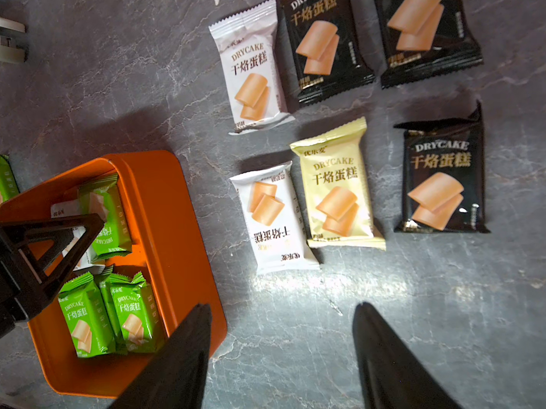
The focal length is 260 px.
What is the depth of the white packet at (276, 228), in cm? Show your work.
Real span ≈ 7.6 cm
Edges: (260, 170), (287, 268)
Span in the image = √((287 − 260)² + (268 − 170)²) = 102 px
Distance = focal length × real span ÷ span in the image = 260 × 7.6 ÷ 102 = 19.4 cm
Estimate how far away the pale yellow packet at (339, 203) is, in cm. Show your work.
Real span ≈ 7.7 cm
Edges: (327, 132), (346, 245)
Span in the image = √((346 − 327)² + (245 − 132)²) = 115 px
Distance = focal length × real span ÷ span in the image = 260 × 7.7 ÷ 115 = 17.4 cm
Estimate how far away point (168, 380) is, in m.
0.064
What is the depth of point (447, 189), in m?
0.159
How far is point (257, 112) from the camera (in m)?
0.195
